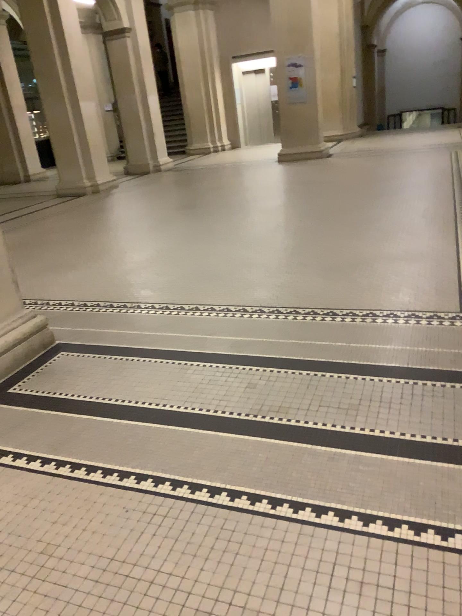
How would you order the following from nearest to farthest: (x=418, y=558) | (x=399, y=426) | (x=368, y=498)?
1. (x=418, y=558)
2. (x=368, y=498)
3. (x=399, y=426)

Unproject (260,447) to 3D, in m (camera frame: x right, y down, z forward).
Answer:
(0.13, 0.62, 2.15)

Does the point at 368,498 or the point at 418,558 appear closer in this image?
the point at 418,558

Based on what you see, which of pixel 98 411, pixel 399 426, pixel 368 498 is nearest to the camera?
pixel 368 498

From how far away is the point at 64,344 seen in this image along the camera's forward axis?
341cm

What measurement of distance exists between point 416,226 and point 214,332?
8.86 feet

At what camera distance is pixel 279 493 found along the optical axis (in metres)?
1.87

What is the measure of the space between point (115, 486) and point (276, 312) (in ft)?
5.84

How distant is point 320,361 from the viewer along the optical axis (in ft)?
9.16

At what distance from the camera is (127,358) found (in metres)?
3.13

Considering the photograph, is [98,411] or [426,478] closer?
[426,478]

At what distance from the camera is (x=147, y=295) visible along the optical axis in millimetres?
4098

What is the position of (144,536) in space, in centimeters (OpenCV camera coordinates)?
(-30, 82, 176)

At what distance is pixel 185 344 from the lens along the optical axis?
10.5 ft

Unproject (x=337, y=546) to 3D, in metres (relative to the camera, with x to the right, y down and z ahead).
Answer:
(0.34, 0.78, 1.62)

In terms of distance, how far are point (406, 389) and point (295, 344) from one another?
0.78m

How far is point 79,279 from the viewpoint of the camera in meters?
4.62

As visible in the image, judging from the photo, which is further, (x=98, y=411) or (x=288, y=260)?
(x=288, y=260)

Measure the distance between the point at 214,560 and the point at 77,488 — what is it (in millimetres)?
703

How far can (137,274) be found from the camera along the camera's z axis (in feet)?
15.0

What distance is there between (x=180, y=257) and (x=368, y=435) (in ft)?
10.2

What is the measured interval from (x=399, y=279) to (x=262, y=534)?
2.58m

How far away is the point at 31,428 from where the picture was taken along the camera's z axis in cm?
251
